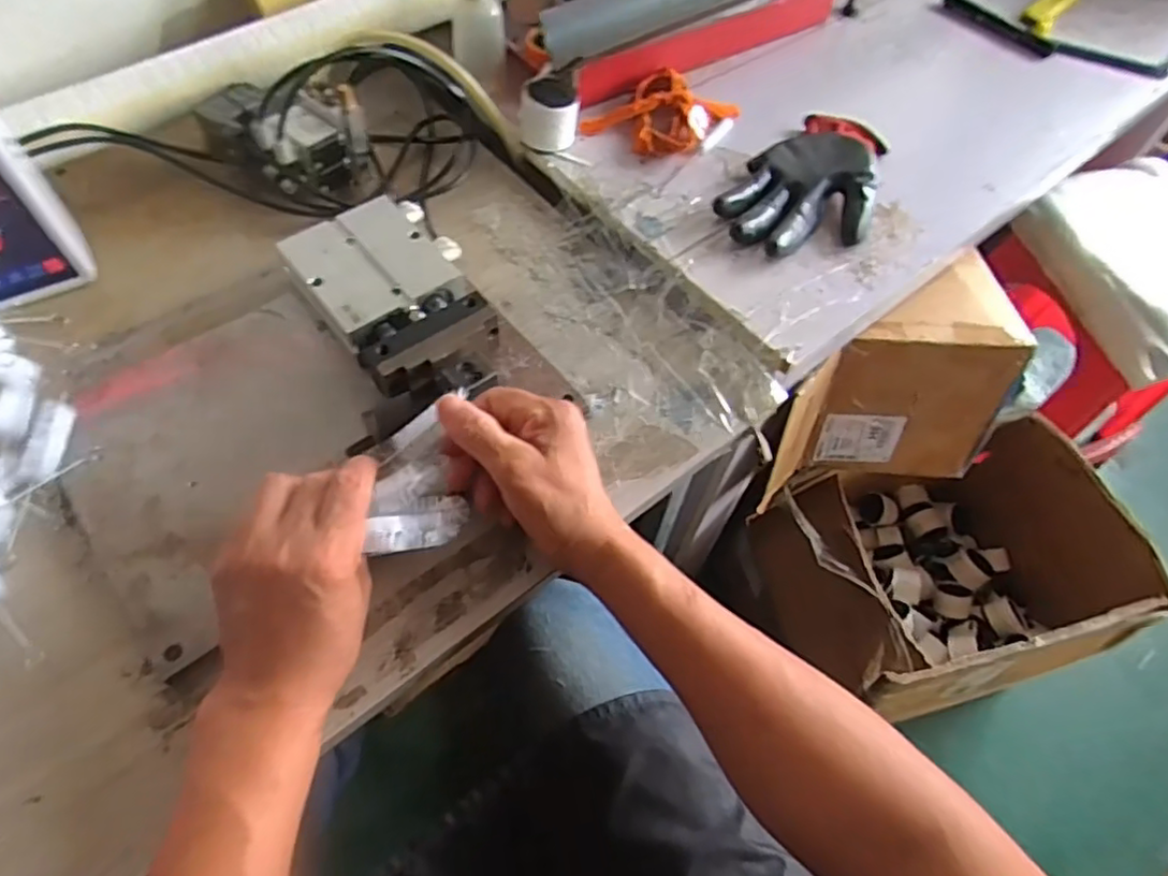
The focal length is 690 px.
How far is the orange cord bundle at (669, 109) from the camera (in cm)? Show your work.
Opposite edges: (578, 134), (739, 111)
Real size ≈ 15.5 cm
Size in pixels = √((739 − 578)² + (134 − 111)²) = 163 px
Distance = focal length × real size ÷ size in pixels = 690 × 15.5 ÷ 163 = 65.6 cm
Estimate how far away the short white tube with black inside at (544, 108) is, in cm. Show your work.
Opposite edges: (549, 74), (549, 153)
Real size ≈ 7.2 cm
Size in pixels = 153 − 74 = 79 px
Distance = focal length × real size ÷ size in pixels = 690 × 7.2 ÷ 79 = 62.9 cm
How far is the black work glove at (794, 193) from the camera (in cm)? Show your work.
Opposite edges: (712, 201), (875, 201)
Real size ≈ 14.6 cm
Size in pixels = 875 − 712 = 163 px
Distance = focal length × real size ÷ size in pixels = 690 × 14.6 ÷ 163 = 61.8 cm
